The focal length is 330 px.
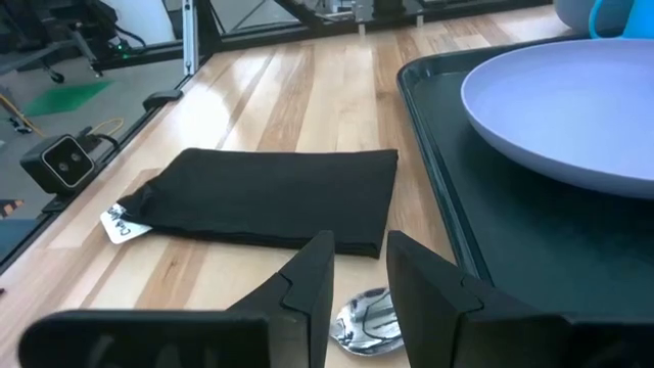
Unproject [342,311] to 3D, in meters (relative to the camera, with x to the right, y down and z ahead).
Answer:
(0.009, 0.077, 0.202)

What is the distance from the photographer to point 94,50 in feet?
2.27

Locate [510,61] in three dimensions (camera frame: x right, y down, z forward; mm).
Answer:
(196, -133, 353)

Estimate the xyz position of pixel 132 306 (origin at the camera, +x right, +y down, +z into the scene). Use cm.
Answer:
(-13.6, 8.4, 22.9)

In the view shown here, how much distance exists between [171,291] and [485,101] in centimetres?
32.8

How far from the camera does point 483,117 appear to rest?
315 mm

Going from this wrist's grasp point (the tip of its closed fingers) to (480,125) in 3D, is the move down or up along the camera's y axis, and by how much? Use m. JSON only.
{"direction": "up", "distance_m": 0.067}

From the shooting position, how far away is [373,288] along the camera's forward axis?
0.21 meters

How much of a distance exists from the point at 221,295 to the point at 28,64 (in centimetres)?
352.3

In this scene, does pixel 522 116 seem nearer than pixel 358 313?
No

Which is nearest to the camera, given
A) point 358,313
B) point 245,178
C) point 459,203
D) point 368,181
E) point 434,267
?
point 434,267

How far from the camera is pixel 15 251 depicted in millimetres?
293

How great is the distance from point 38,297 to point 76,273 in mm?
27

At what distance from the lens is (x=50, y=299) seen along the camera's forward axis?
0.802ft

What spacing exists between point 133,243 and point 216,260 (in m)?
0.09

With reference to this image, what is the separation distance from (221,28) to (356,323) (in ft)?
2.31

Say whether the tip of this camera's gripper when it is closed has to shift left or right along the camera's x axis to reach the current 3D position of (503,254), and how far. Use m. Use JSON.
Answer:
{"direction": "right", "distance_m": 0.104}

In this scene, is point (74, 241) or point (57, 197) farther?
point (57, 197)

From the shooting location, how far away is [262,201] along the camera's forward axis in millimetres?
286

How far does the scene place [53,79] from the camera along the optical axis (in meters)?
2.58

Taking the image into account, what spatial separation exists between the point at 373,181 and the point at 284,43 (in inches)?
18.97

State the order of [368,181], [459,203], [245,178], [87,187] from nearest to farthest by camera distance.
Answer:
[459,203]
[368,181]
[245,178]
[87,187]

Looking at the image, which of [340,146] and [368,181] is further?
[340,146]

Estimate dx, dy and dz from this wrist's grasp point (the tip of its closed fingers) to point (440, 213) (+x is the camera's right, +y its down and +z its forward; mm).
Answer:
(70, 1, 126)

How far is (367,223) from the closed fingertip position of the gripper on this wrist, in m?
0.14

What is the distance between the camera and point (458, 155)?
30.1 cm

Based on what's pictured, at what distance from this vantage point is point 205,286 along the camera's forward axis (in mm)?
232
